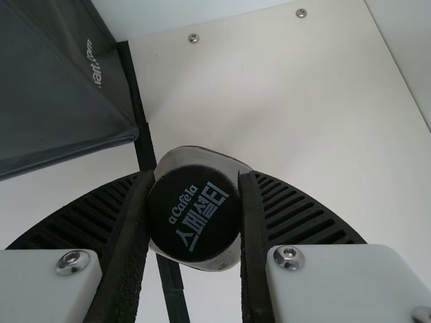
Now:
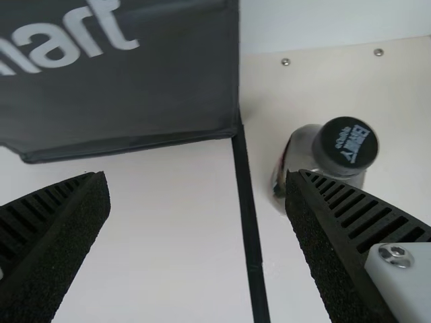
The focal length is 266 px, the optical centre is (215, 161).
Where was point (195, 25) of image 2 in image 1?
out of view
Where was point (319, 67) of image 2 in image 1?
[233, 40]
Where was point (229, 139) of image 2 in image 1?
[132, 143]
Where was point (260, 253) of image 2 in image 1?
[179, 276]
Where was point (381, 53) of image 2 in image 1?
[304, 14]
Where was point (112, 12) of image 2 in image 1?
out of view
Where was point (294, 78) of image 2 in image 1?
[205, 57]
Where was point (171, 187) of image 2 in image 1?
hidden
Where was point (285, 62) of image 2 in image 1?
[194, 39]
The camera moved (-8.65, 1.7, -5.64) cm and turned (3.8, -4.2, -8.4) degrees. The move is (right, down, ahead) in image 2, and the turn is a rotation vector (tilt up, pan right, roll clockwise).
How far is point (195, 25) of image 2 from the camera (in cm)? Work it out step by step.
In image 1: out of view, so can't triangulate
Depth by eye ≈ 17.4 cm
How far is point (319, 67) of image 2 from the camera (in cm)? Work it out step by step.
In image 1: (233, 40)
Lens distortion: small
Corrected for the turn = (233, 40) rotated by (-3.8, 4.2, 8.4) degrees = (268, 65)
Disparity in x = 268 − 319 = -51 px
Pixels from centre = 268 − 215 = 53 px
Depth = (focal length × move right − pixels from centre × move ahead) ÷ disparity = (266 × (-8.65) − 53 × (-5.64)) ÷ (-51) = (-2300.9 − (-298.92)) ÷ (-51) = -2001.98 ÷ (-51) = 39.3 cm
